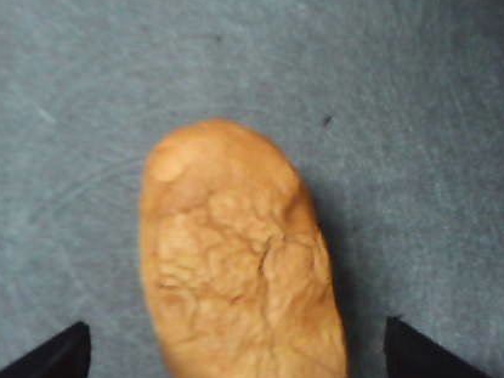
Please find the distance between the potato at [242, 293] and the gripper's fingertips.
0.6 in
